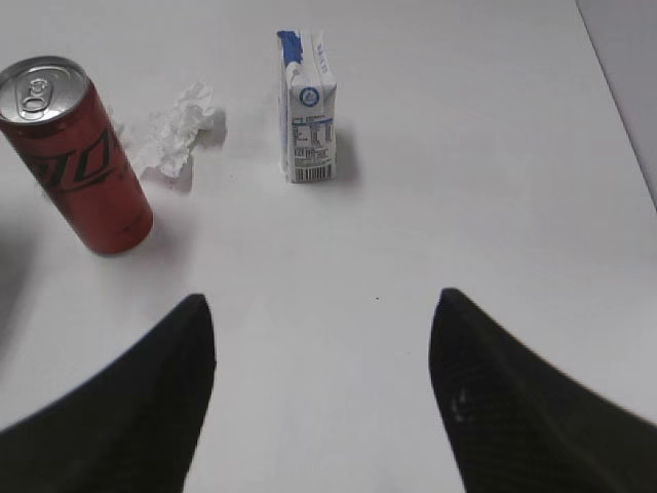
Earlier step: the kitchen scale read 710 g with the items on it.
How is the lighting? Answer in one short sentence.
The lighting is soft and a little dim.
Looking at this photo, is the milk at (307, 106) farther from the camera than the red can at (79, 160)? Yes or no?
Yes.
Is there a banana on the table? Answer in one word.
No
Is the surface at (30, 175) or is the surface at (39, 327) the farther one from the camera? Use a full sentence.
Of the surface at (30, 175) and the surface at (39, 327), the one sitting further away is the surface at (30, 175).
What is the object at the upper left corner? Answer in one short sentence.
It is a red drink can.
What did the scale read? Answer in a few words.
710 g
